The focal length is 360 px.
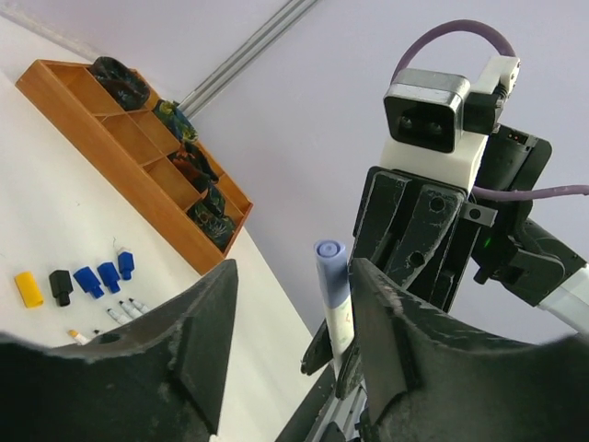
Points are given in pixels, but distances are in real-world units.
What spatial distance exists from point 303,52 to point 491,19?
39.1 cm

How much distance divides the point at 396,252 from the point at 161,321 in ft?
0.48

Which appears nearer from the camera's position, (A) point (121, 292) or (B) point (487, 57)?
(A) point (121, 292)

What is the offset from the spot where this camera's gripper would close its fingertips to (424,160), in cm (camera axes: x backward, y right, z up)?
(-7.2, 7.9, 5.6)

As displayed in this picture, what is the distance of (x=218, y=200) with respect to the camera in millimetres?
552

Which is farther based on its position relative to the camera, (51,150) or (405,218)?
(51,150)

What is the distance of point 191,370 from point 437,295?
177 mm

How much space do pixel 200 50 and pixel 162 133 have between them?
28.4 cm

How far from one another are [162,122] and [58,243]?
1.089 ft

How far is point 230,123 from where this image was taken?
0.88 m

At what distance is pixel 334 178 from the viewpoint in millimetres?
794

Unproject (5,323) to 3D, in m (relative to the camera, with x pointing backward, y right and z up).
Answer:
(-0.277, -0.230, -0.081)

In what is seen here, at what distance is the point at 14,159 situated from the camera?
378 mm

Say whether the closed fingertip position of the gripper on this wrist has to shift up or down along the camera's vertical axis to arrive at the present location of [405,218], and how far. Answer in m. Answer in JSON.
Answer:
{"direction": "up", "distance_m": 0.020}

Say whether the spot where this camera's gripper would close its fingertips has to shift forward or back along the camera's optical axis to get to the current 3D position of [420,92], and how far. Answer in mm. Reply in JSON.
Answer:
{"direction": "forward", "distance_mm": 43}

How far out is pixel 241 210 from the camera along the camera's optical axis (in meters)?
0.74

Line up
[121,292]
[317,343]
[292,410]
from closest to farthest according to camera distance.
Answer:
[317,343]
[121,292]
[292,410]

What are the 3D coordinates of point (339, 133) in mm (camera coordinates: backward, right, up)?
(-793, 86, 192)

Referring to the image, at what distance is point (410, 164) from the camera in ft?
0.75

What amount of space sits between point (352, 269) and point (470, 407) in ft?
0.27

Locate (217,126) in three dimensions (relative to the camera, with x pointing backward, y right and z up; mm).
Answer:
(-886, -204, 231)

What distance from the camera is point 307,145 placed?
0.81 metres

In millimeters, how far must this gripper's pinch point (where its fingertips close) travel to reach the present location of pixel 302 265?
668

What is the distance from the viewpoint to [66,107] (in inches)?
17.83

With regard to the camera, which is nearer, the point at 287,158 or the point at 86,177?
the point at 86,177

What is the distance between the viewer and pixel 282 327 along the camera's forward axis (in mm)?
654

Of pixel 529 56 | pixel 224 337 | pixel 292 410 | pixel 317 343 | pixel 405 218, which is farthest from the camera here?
pixel 529 56
